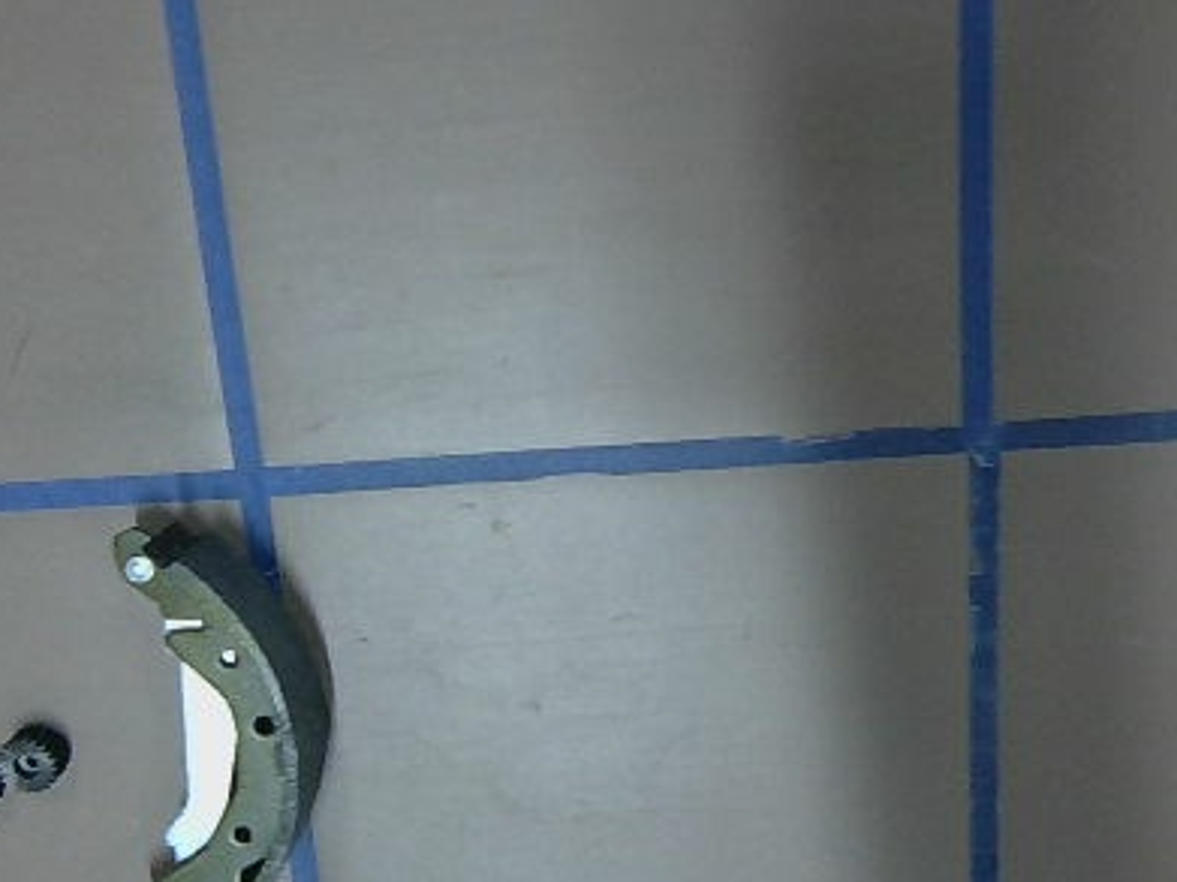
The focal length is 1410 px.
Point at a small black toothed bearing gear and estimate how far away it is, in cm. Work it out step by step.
Pixel: (37, 757)
Opposite edges: (12, 782), (63, 731)
Span in the image = √((63 − 12)² + (782 − 731)²) = 72 px
True span ≈ 2.4 cm
Distance = focal length × true span / span in the image = 1410 × 2.4 / 72 = 47.0 cm
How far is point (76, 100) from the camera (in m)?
0.414
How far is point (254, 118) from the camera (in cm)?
41.4
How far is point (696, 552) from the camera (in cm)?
45.9
